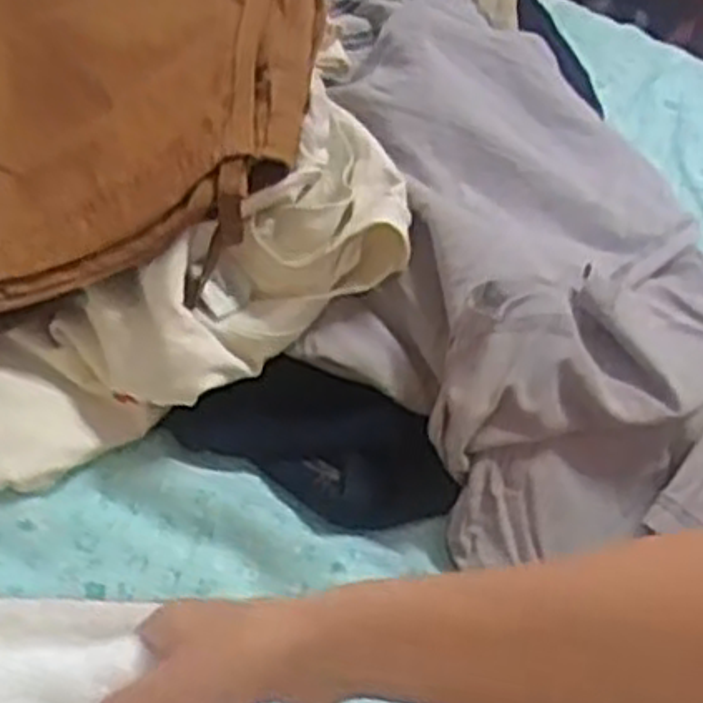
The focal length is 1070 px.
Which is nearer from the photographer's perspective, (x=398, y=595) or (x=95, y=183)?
(x=398, y=595)

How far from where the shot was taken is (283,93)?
644 mm

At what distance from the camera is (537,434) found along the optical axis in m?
0.592

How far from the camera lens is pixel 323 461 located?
0.630m

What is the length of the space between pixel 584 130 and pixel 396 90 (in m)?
0.133

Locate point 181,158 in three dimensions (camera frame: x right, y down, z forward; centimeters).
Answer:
(-9.9, -11.3, 62.6)

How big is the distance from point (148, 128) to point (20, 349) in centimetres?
15.8

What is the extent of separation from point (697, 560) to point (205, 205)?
341mm

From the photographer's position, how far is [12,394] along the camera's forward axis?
0.639m

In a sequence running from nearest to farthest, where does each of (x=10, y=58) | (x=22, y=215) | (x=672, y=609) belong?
(x=672, y=609) < (x=22, y=215) < (x=10, y=58)

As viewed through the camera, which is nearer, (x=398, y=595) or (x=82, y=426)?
(x=398, y=595)

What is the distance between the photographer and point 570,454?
63.6 centimetres

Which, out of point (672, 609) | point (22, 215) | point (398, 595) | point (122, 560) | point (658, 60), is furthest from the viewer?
point (658, 60)

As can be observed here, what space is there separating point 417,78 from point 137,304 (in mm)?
258

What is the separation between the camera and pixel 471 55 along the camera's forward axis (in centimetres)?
75.3

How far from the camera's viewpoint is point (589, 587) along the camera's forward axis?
39.5 cm

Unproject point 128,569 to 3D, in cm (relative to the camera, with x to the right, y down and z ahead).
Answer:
(-12.3, 12.0, 59.7)

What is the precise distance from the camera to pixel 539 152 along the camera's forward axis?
2.331 feet

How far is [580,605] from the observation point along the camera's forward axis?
39.3 cm

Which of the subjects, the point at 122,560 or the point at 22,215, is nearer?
the point at 122,560

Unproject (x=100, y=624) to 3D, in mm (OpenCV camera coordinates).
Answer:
(-131, 142, 566)

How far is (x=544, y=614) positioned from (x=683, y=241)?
355 mm

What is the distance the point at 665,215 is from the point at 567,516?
0.214 metres
